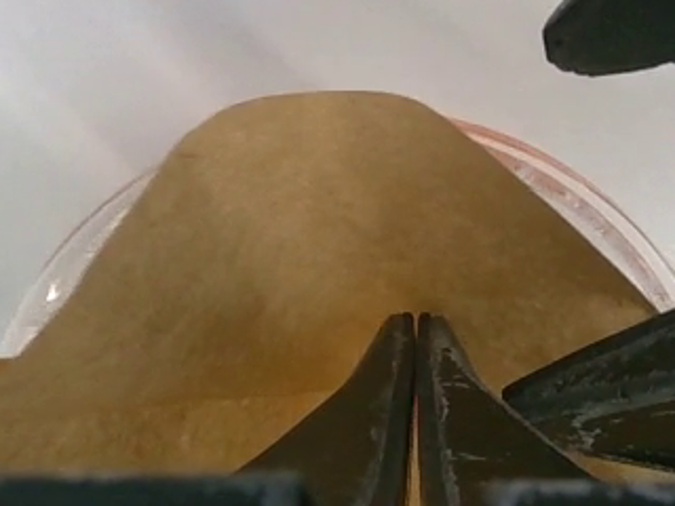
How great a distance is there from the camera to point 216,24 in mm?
312

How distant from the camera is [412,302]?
121mm

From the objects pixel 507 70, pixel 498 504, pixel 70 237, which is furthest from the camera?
pixel 70 237

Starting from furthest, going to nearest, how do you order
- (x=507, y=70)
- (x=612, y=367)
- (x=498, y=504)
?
(x=507, y=70)
(x=612, y=367)
(x=498, y=504)

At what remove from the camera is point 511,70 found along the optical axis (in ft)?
0.992

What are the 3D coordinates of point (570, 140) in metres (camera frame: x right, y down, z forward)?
(0.088, -0.043, 0.303)

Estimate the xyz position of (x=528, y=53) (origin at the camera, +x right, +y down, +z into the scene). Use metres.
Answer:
(0.071, -0.075, 0.301)

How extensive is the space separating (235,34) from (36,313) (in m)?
0.133

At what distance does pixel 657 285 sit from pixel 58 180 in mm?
234

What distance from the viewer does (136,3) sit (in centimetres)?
31.5

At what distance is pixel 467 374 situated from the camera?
0.110m

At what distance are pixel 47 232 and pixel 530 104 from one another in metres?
0.192

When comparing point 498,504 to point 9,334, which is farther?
point 9,334

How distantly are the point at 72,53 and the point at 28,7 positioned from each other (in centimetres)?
2.4

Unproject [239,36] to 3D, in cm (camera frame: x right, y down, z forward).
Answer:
(-3.6, -8.1, 31.2)

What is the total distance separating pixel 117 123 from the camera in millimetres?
322

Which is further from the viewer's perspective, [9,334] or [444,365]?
[9,334]

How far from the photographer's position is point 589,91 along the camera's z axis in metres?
0.300

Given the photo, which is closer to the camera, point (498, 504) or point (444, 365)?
point (498, 504)

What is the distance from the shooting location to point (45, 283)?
0.333 m

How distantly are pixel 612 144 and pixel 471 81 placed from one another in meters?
0.059

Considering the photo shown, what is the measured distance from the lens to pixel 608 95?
299mm

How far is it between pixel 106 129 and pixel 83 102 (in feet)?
0.044
